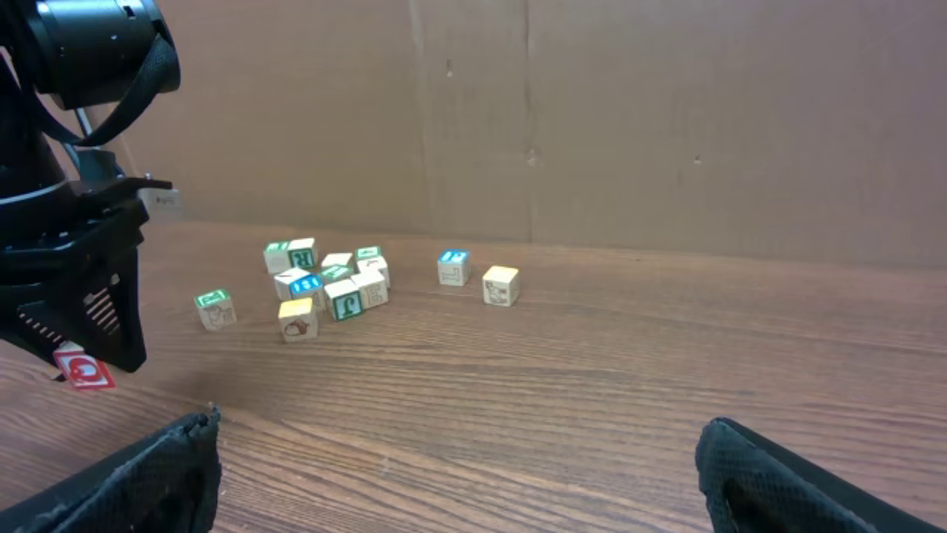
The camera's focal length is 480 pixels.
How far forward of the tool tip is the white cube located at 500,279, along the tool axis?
That'd be 37.0cm.

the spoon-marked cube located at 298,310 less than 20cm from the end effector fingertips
no

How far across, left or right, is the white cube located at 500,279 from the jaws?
My estimate is 3.0cm right.

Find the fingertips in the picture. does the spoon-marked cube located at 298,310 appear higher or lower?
The spoon-marked cube located at 298,310 is higher in the picture.

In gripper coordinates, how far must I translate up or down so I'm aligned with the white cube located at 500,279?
Go 14.6cm down.

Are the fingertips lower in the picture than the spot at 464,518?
No.

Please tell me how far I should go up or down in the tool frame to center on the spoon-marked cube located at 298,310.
It's 16.2cm down.

